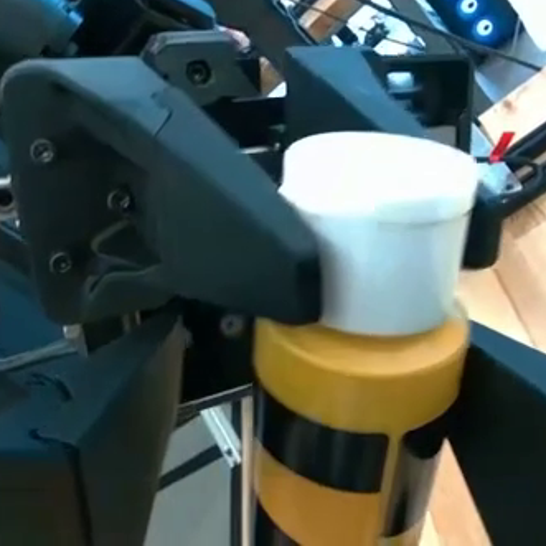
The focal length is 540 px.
Q: Is the separation between the cap and the tool tip below 10 cm? Yes or no?
A: yes
